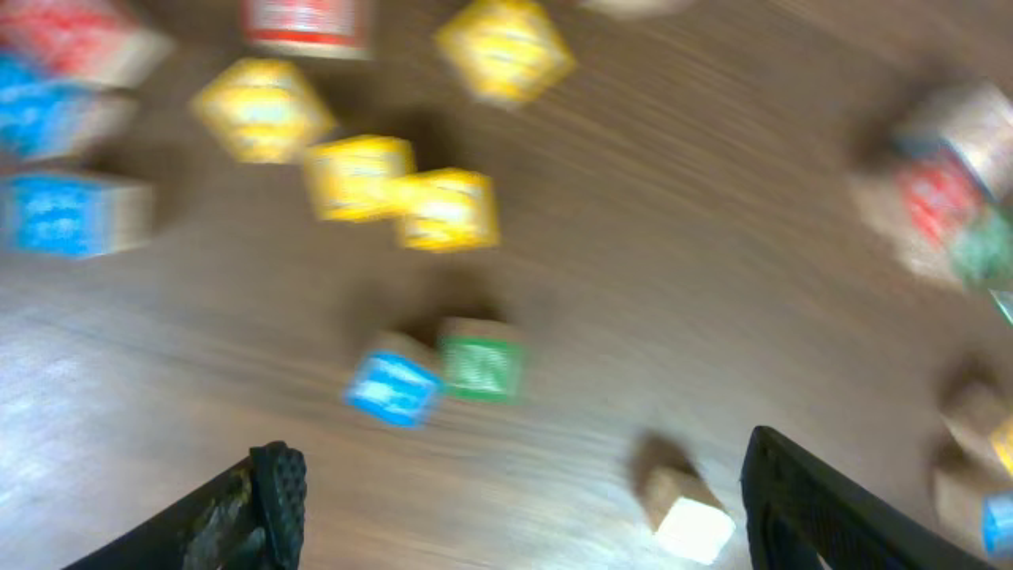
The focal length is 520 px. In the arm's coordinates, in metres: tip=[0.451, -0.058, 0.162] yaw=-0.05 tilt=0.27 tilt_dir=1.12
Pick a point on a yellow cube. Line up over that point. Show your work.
Yellow cube: at (258, 108)
Going straight down, the gripper lands at: (469, 283)
Error right in the image ~ -0.085 m
Error up in the image ~ 0.080 m
Image right, in the arm's axes = (cos(yaw), sin(yaw)) = (cos(-0.05), sin(-0.05)) = (0.999, -0.050)
Image up, in the arm's axes = (-sin(yaw), cos(yaw)) = (0.050, 0.999)
Move = error right * image right + error up * image up = -0.085 * (0.999, -0.050) + 0.080 * (0.050, 0.999) = (-0.081, 0.084) m
New position = tip + move = (0.451, -0.058) + (-0.081, 0.084) = (0.370, 0.026) m
Distance to move = sqrt((-0.081)**2 + 0.084**2) = 0.117 m
Already lined up (within 0.02 m)? 0.117 >= 0.02, so no
